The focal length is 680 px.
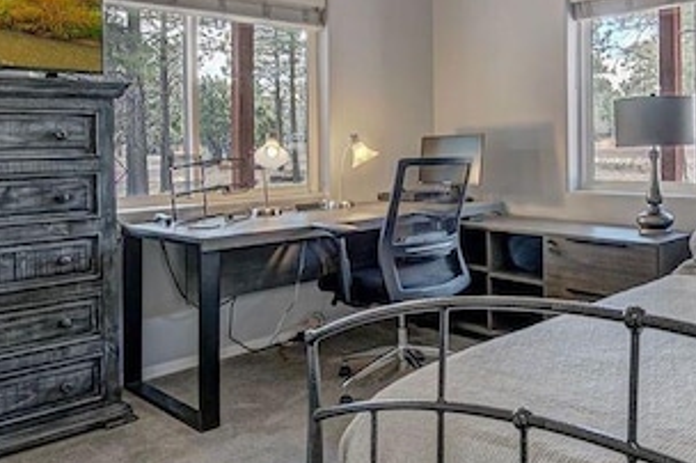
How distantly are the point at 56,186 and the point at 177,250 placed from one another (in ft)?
2.69

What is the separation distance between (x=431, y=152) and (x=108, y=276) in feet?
6.00

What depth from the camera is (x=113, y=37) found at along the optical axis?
3.46 m

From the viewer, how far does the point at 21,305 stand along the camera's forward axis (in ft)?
9.51

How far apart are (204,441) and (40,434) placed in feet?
1.92

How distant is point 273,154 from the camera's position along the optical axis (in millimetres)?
3713

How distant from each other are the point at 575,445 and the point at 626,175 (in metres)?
2.89

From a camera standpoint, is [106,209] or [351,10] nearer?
[106,209]

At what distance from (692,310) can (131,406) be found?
2.39 m

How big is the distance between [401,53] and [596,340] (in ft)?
10.6

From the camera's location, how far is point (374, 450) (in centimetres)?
137

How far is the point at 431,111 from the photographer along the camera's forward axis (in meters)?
4.64

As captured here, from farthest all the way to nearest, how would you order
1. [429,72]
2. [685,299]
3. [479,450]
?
[429,72] → [685,299] → [479,450]

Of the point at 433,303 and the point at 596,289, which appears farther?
the point at 596,289

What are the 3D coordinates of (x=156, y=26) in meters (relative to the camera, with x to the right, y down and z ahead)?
(-0.93, -1.05, 3.61)

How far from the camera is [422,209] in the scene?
122 inches

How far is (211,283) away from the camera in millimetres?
2962

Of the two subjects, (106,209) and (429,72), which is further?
(429,72)

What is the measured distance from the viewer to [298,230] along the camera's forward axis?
317cm

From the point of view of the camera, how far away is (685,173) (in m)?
3.32

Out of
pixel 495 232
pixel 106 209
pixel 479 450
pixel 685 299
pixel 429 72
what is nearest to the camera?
pixel 479 450

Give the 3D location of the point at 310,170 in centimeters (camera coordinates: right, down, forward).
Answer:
(-20, -38, 422)

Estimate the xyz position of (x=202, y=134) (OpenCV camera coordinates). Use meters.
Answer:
(-0.73, -0.53, 3.82)
